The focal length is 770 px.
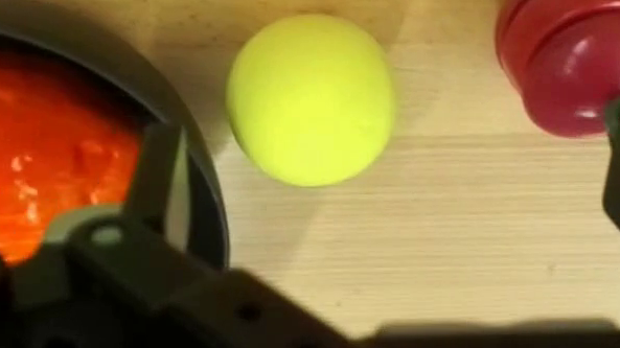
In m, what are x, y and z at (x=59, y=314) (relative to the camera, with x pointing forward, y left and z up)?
(0.103, 0.034, -0.019)

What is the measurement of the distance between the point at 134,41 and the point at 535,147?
0.543 feet

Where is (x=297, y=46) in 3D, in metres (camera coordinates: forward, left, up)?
(0.243, 0.004, 0.041)

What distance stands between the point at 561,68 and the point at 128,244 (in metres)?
0.180

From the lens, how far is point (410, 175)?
0.322m

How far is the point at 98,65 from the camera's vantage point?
22.2cm

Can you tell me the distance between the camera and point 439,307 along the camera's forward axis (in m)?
0.363

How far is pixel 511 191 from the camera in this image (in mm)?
327

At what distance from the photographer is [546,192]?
327 millimetres

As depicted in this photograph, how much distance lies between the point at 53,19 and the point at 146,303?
0.178 meters

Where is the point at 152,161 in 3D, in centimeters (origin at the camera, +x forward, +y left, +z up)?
(13.5, 2.8, 0.2)

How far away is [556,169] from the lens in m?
0.320

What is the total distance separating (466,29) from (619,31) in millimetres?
61

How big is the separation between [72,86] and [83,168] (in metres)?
0.028

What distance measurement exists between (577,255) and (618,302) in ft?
0.119

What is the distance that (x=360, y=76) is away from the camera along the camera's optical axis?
0.793 feet

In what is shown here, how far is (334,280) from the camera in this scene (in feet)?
1.164

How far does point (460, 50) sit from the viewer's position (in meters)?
0.291
